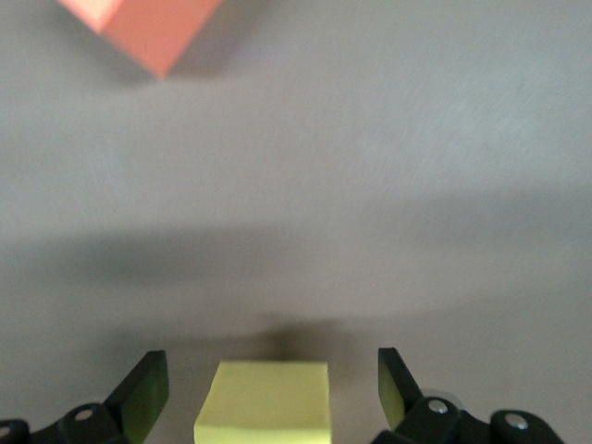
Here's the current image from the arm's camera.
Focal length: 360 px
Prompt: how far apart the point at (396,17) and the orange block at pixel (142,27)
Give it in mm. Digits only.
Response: 131

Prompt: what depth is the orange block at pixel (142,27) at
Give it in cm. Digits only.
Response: 15.3

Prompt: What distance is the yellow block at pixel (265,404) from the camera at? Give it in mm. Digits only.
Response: 158

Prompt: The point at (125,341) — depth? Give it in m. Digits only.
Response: 0.214

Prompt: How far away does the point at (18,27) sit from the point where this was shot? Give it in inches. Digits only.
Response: 7.9

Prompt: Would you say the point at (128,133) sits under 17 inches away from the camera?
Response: yes

